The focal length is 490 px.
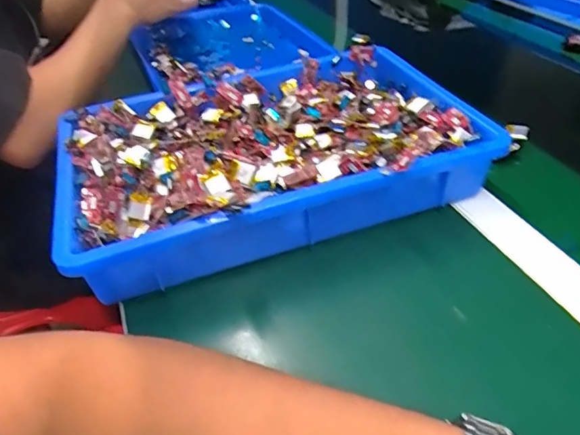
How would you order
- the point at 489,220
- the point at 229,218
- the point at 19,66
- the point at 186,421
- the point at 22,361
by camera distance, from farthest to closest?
1. the point at 19,66
2. the point at 489,220
3. the point at 229,218
4. the point at 22,361
5. the point at 186,421

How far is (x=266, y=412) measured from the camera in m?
0.235

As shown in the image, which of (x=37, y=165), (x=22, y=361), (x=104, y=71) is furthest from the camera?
(x=104, y=71)

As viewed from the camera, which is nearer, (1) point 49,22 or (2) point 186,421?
(2) point 186,421

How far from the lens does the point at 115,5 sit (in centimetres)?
60.9

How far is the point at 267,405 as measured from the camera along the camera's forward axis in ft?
0.779

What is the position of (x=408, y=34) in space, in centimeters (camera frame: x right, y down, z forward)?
(29.3, -45.2, 121.7)

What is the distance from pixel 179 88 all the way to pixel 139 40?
0.259 m

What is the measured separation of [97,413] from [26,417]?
0.038m

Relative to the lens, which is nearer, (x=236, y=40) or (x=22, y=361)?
(x=22, y=361)

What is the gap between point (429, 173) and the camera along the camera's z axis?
0.394 m

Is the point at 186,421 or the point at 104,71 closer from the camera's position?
the point at 186,421

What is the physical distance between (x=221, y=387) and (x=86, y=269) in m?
0.149

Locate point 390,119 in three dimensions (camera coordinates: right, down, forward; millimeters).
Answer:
(94, -91, 458)

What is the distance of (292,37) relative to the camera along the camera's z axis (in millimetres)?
787

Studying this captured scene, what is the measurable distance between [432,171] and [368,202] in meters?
0.057

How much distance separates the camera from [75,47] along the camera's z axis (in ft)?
1.957

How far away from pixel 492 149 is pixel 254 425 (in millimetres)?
295

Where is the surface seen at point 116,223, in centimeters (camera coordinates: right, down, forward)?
(-13.9, 0.5, 39.1)

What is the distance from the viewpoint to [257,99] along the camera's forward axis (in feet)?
1.739

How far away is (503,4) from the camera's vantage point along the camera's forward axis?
2.814 ft

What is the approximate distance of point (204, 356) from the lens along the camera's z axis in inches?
10.42

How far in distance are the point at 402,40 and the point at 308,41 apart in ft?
1.677
